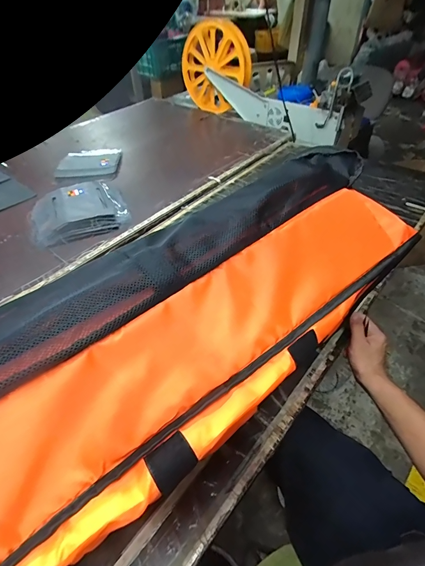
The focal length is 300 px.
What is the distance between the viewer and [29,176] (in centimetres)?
116.5

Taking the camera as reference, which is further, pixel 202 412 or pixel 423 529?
pixel 423 529

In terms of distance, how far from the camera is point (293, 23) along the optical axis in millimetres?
2049

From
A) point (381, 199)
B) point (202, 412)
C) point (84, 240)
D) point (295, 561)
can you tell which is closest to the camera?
point (202, 412)

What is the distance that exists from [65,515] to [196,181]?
98.4 cm

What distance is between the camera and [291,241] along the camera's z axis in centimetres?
35.0

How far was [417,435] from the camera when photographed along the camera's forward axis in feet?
1.481

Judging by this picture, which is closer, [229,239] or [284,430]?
[229,239]

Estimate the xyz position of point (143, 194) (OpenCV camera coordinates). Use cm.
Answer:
(-22.5, -29.2, 99.8)

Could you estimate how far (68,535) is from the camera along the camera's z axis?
230mm

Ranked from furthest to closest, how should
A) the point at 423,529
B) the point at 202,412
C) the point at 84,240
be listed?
the point at 84,240 → the point at 423,529 → the point at 202,412

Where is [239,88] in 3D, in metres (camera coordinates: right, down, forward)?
(0.132, -0.937, 1.469)

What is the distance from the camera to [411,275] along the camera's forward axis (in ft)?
5.716

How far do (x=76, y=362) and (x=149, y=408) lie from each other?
7.7 centimetres

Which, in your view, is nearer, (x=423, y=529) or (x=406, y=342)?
(x=423, y=529)

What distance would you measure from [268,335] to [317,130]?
131.8 cm

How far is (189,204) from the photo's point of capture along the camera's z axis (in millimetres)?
994

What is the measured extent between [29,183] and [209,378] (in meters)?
1.176

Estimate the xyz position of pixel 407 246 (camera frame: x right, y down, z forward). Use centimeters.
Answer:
(24.9, -4.7, 38.9)

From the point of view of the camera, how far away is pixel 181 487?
0.450 metres

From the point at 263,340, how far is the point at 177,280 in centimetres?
10.9

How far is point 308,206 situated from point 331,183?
0.058 metres

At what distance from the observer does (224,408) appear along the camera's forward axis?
0.959ft
